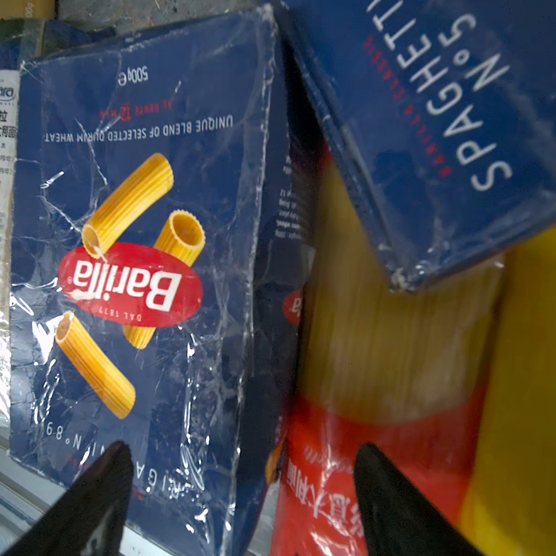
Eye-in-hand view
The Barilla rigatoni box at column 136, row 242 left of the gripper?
Yes.
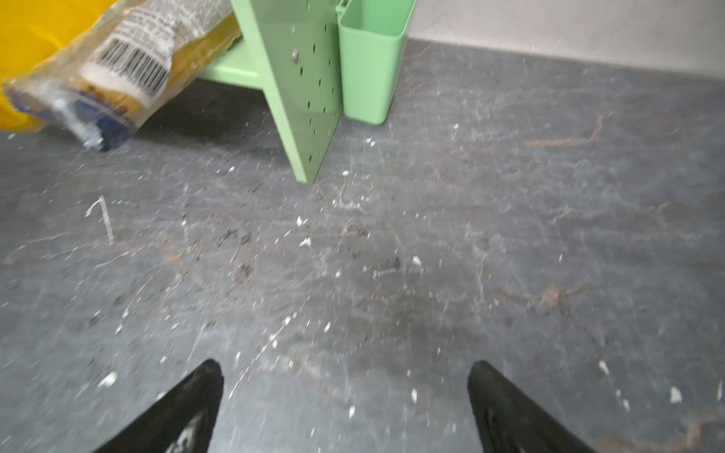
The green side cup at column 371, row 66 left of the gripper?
No.
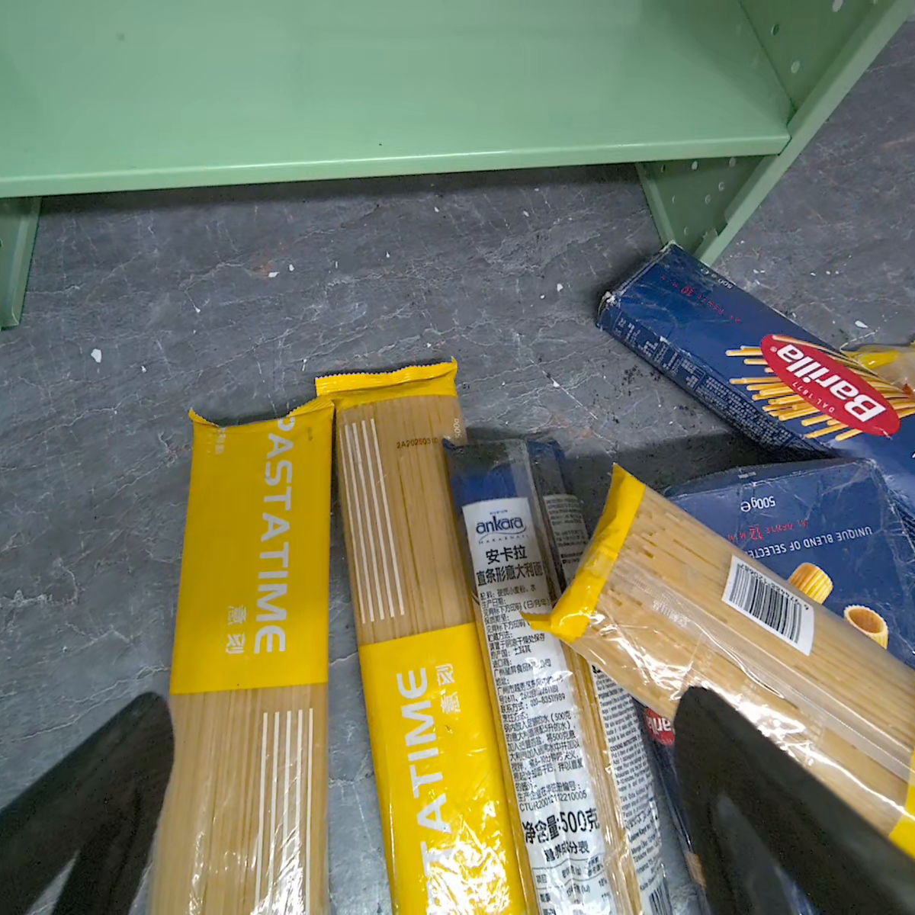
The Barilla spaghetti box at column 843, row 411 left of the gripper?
No.
